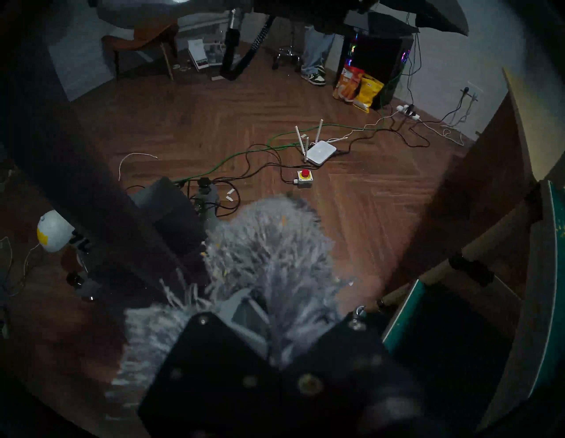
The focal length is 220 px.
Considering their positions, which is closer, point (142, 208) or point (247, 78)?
point (142, 208)

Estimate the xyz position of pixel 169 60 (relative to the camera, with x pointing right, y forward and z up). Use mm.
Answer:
(-1114, 1912, 1612)

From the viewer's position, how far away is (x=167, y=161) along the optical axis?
47.13 inches

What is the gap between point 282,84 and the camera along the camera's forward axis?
1791 mm

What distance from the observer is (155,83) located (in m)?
1.771

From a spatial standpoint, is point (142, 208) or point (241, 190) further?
point (241, 190)

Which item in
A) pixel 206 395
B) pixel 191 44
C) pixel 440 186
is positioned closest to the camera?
pixel 206 395

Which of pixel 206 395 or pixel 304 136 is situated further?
pixel 304 136

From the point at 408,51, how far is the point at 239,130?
1.393 m

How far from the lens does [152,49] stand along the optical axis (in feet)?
6.438

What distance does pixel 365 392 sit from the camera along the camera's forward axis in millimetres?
50

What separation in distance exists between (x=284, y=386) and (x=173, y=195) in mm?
696

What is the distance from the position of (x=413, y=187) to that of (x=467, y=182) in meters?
0.397

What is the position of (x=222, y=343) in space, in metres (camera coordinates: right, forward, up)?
(-0.019, 0.067, -0.041)

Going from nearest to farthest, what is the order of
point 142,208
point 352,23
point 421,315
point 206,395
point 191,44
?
point 206,395 → point 352,23 → point 421,315 → point 142,208 → point 191,44

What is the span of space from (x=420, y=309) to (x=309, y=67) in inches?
82.63

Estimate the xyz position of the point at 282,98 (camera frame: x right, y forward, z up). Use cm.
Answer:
(2.2, 165.0, 95.7)

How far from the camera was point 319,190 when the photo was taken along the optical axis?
1.140 meters

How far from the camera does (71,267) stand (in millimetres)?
749

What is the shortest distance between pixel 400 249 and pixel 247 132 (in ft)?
3.693

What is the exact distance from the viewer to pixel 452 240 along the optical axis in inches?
40.44

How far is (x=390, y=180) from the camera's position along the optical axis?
4.016ft

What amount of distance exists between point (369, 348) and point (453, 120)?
232.8 cm
